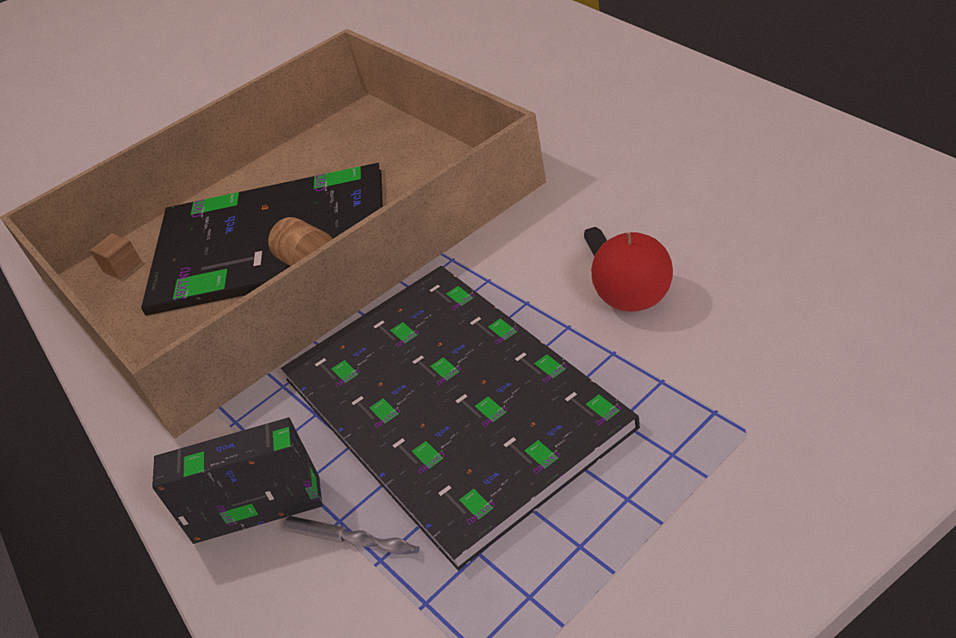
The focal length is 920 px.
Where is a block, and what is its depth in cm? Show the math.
Location: (116, 255)
Endpoints: (104, 240), (128, 271)
Apparent size = √((128 - 104)² + (271 - 240)²) = 39 px
True size ≈ 3.6 cm
Distance = focal length · true size / apparent size = 920 · 3.6 / 39 = 84.9 cm
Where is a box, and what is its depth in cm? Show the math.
Location: (237, 480)
Endpoints: (163, 502), (310, 460)
Apparent size = √((310 - 163)² + (502 - 460)²) = 153 px
True size ≈ 9.7 cm
Distance = focal length · true size / apparent size = 920 · 9.7 / 153 = 58.3 cm
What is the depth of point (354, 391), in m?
0.69
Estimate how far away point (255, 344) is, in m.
0.72
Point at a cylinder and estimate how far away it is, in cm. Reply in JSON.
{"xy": [295, 240], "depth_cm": 77.0}
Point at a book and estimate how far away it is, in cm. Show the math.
Location: (458, 411)
Endpoints: (373, 476), (531, 334)
Apparent size = √((531 - 373)² + (476 - 334)²) = 212 px
True size ≈ 16.3 cm
Distance = focal length · true size / apparent size = 920 · 16.3 / 212 = 70.7 cm
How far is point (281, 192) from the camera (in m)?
0.91
